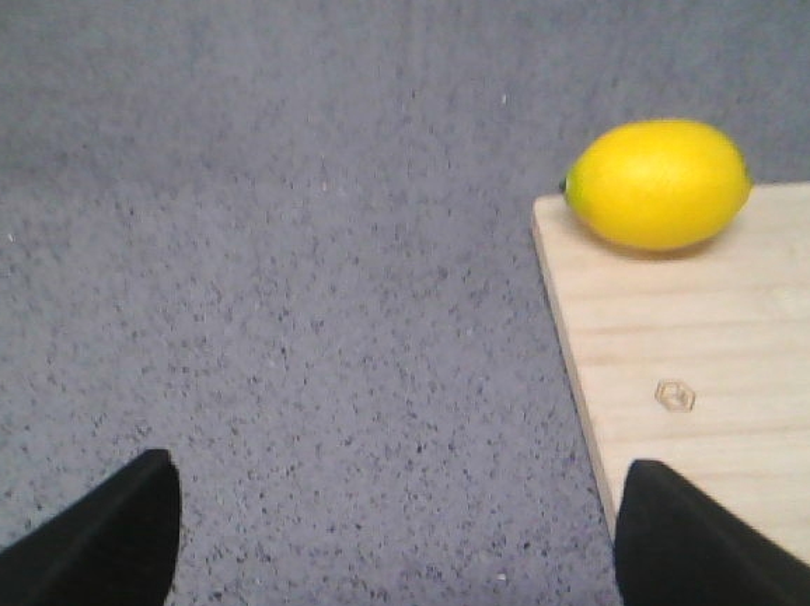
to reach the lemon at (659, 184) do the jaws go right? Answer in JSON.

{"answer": true}

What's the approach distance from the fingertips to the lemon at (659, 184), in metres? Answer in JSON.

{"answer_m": 0.223}

